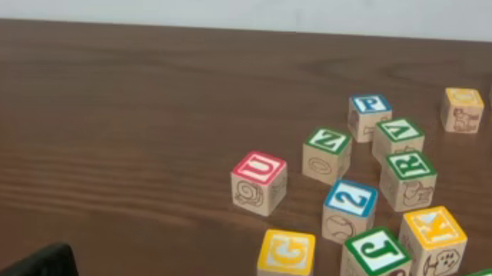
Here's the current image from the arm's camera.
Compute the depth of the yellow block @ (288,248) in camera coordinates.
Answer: approx. 26.8 cm
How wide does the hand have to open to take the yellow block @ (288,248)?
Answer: approx. 2.9 cm
